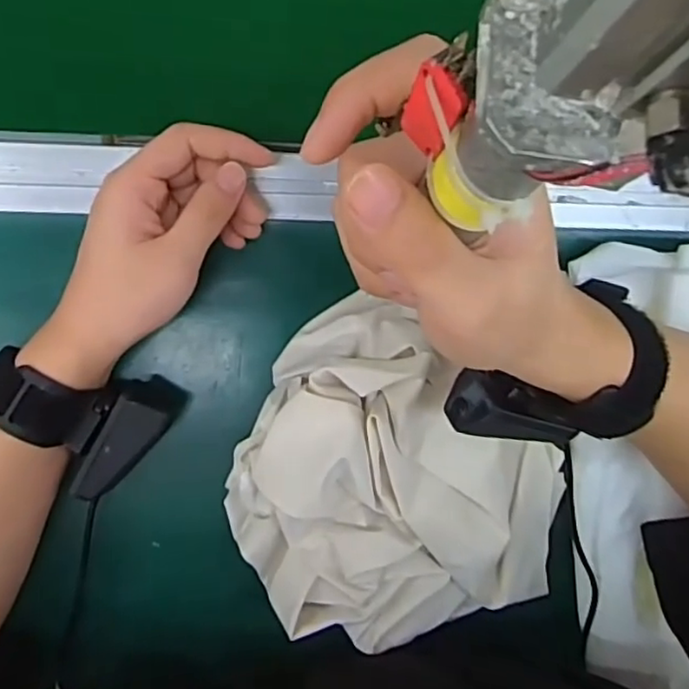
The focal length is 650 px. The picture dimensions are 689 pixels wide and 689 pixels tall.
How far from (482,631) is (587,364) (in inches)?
9.70

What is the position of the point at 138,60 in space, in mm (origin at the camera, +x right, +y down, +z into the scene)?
(-282, -390, 891)

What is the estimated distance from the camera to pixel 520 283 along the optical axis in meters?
0.209

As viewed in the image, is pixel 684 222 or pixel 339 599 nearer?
pixel 339 599

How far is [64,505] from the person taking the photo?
1.252ft

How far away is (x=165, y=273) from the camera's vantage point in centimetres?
33.1

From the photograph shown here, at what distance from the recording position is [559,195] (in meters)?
0.421

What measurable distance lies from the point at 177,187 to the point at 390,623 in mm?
282

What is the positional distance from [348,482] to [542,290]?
196mm

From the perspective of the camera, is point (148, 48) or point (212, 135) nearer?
point (212, 135)

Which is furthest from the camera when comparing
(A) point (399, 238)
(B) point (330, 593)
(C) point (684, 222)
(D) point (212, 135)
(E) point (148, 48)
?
(E) point (148, 48)

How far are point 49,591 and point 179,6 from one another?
79.1 centimetres

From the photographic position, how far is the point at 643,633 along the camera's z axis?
38.6 centimetres

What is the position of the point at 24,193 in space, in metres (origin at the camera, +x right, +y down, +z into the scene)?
(-0.192, -0.090, 0.390)

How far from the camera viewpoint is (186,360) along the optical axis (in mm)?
401

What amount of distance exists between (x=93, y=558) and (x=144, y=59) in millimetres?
727

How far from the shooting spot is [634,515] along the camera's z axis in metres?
0.403

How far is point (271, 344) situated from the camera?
40.3 centimetres

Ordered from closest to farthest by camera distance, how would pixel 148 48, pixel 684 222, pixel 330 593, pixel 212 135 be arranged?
pixel 212 135 < pixel 330 593 < pixel 684 222 < pixel 148 48

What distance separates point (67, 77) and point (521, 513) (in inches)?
30.94

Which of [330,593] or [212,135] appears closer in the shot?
[212,135]

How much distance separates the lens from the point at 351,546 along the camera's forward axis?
1.245 feet

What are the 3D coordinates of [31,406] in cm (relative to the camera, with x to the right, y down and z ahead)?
(-16.0, 3.2, 33.3)
